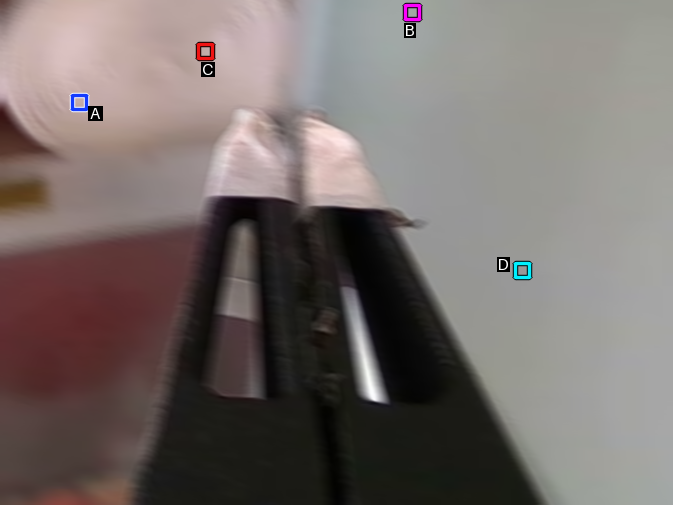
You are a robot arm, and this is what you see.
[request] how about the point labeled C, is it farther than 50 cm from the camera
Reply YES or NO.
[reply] YES
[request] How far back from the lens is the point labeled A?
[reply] 67.9 cm
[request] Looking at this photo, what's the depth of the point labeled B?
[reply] 56.5 cm
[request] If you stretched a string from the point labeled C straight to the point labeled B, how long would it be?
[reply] 22.1 cm
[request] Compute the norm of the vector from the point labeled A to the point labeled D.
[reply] 40.0 cm
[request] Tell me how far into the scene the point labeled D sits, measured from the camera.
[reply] 49.3 cm
